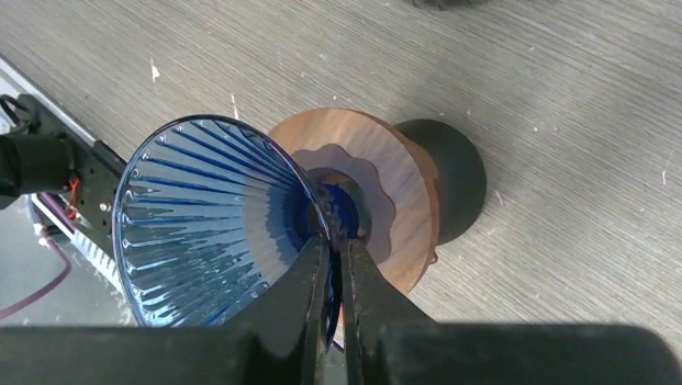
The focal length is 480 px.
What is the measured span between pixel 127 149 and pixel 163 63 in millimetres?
100

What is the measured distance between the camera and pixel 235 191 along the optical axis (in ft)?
0.58

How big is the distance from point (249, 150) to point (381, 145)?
64 millimetres

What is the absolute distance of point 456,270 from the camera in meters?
0.34

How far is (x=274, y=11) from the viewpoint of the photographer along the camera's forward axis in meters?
0.39

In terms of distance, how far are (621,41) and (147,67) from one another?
0.40m

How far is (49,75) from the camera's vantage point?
530mm

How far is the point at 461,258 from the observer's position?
33.9 centimetres

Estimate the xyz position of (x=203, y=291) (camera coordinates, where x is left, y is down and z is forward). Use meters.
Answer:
(0.051, 0.037, 0.178)

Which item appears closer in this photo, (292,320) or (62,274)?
(292,320)

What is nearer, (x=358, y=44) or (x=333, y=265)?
(x=333, y=265)

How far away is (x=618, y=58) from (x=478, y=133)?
3.66 inches

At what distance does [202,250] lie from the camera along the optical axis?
181mm

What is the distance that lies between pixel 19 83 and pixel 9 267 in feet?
0.78

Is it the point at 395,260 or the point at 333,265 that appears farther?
the point at 395,260

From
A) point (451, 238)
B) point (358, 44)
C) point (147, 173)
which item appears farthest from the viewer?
point (358, 44)

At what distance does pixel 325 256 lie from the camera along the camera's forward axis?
124mm

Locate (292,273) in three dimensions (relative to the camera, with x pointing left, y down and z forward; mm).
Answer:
(11, 19, 108)

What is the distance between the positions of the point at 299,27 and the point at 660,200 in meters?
0.28

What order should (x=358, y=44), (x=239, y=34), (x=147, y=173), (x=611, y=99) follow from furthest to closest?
(x=239, y=34) → (x=358, y=44) → (x=611, y=99) → (x=147, y=173)

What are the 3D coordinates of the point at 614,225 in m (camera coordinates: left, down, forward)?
(-0.169, 0.020, 0.292)

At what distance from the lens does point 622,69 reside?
0.917 feet

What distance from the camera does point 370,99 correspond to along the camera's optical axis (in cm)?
35.5
